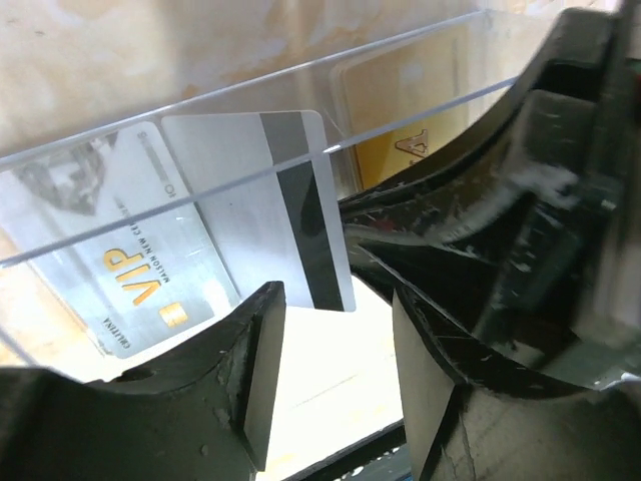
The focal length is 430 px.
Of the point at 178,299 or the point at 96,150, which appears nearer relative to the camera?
the point at 96,150

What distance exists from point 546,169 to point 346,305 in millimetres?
106

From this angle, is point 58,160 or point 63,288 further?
point 63,288

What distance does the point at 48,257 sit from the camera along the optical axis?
15.3cm

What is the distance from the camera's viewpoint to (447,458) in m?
0.072

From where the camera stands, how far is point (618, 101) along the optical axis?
2.93 inches

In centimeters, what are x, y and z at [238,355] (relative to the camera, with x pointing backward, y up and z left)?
(-8.8, -2.3, 1.6)

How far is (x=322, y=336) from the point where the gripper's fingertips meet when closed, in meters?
0.094

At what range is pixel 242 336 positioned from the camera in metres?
0.097

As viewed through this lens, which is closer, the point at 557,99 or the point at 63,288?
the point at 557,99

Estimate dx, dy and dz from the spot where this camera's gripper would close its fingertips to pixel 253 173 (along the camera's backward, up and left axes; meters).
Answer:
(-0.006, 0.043, 0.029)

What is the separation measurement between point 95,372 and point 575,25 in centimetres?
20.6

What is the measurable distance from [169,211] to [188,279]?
3.0 cm

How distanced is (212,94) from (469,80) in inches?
4.25

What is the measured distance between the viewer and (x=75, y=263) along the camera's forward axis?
0.156 meters

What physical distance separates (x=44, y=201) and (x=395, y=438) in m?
0.313

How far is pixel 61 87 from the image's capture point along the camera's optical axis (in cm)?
12.7

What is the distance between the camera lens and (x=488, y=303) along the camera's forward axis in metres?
0.110

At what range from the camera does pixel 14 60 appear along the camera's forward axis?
0.392 feet

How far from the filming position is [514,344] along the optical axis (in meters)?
0.106

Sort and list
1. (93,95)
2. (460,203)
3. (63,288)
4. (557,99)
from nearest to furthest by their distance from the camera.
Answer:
1. (557,99)
2. (460,203)
3. (93,95)
4. (63,288)

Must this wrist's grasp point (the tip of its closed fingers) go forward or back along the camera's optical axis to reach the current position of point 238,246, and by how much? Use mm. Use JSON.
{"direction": "forward", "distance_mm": 23}

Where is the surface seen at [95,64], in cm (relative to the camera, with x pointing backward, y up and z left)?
(-12.7, 5.1, 6.6)

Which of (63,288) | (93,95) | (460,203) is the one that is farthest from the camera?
(63,288)

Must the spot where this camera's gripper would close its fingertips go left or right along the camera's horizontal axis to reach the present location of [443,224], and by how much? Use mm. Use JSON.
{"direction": "right", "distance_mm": 24}

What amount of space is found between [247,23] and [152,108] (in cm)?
4.1

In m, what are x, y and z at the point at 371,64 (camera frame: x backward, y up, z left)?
(-0.159, 0.065, -0.019)
